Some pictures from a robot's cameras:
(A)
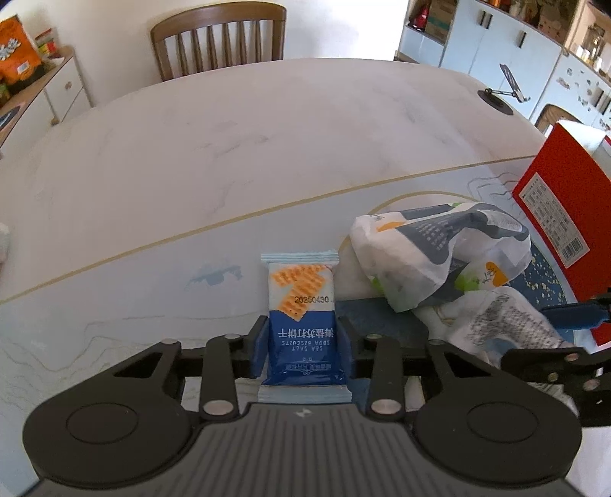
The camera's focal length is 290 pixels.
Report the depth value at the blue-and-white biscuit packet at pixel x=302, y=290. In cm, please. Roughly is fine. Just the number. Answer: 16
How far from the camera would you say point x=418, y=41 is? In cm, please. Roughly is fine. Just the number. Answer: 204
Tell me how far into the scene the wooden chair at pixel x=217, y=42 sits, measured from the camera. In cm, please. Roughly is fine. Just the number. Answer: 78
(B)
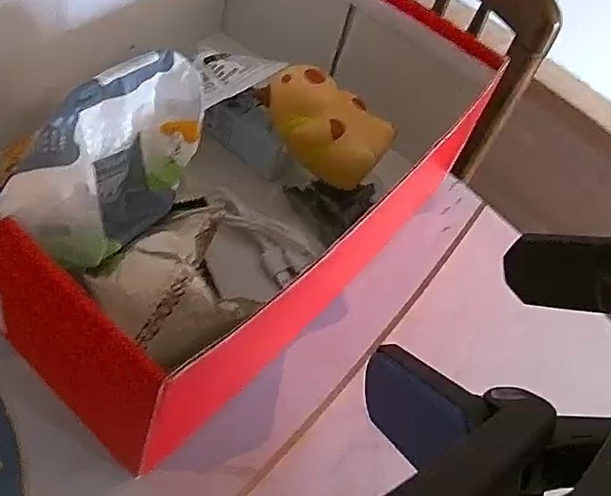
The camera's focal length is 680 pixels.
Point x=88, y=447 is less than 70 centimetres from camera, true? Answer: yes
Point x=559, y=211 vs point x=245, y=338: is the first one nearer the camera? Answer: no
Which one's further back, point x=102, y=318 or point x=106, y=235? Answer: point x=106, y=235
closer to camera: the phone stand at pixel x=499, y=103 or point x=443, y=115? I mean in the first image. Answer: point x=443, y=115
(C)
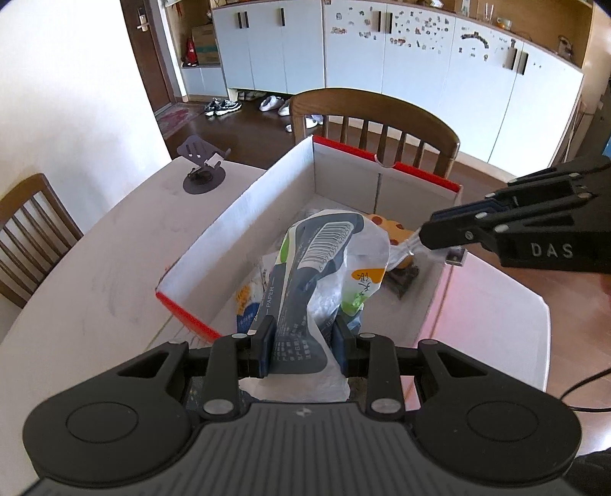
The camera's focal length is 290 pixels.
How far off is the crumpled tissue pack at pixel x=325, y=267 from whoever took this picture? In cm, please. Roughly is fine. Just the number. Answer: 13
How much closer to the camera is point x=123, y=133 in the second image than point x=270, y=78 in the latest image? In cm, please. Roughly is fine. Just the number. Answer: 170
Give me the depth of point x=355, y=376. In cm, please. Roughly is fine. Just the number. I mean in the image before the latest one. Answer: 36
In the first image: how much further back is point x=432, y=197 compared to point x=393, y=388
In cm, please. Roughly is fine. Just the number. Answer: 18
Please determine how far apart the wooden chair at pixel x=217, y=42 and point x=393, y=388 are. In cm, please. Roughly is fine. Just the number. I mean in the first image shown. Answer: 111
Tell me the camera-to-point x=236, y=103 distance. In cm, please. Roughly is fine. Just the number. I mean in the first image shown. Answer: 31
